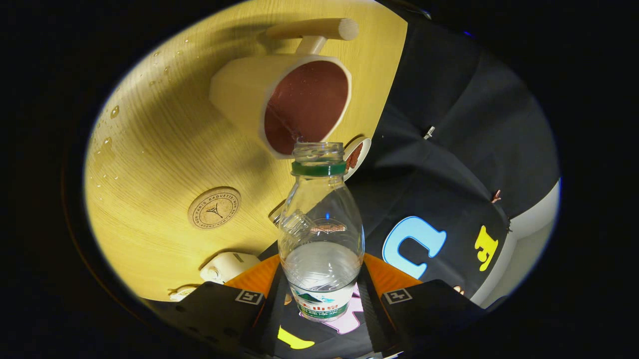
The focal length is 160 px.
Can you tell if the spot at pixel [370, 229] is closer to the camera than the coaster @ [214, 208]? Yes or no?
No.
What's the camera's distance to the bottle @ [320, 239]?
Approximately 8.9 centimetres.
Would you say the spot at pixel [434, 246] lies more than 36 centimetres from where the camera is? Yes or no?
Yes.
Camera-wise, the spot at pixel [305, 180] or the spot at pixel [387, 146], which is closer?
The spot at pixel [305, 180].
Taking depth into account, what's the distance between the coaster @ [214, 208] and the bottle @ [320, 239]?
Approximately 21.5 centimetres.
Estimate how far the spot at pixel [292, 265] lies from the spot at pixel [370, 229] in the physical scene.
Approximately 58.6 centimetres.
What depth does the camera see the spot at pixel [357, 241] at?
Approximately 9.5 centimetres.
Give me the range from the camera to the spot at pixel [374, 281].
Approximately 8.6 centimetres.
